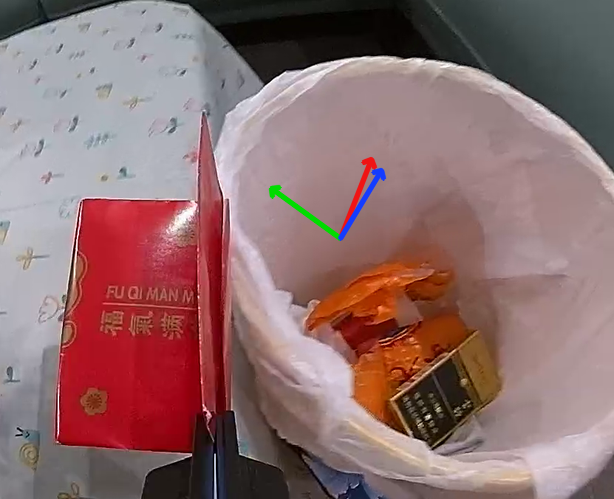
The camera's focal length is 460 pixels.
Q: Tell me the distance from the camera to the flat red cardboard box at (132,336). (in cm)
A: 12.9 centimetres
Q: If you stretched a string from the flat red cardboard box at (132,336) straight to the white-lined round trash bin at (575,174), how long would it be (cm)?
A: 27.9 centimetres
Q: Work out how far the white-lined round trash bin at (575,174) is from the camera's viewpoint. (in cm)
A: 26.4 centimetres
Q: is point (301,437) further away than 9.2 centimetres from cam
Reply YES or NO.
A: YES
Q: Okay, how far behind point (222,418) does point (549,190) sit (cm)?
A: 18.3 centimetres
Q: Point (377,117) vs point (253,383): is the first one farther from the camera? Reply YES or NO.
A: YES
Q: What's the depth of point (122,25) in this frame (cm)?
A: 37.1 centimetres
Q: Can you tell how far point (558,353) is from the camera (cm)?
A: 28.1 centimetres
